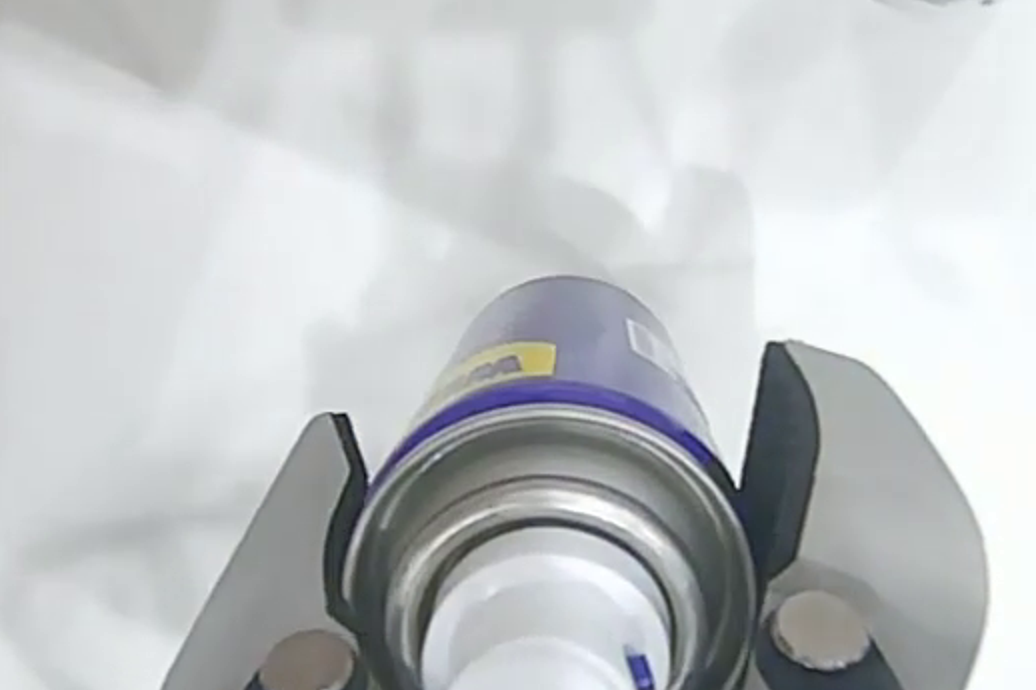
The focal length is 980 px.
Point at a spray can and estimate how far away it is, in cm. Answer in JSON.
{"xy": [553, 567], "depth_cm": 8.6}
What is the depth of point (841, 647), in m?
0.083
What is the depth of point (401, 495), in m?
0.099
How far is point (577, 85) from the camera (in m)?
0.183
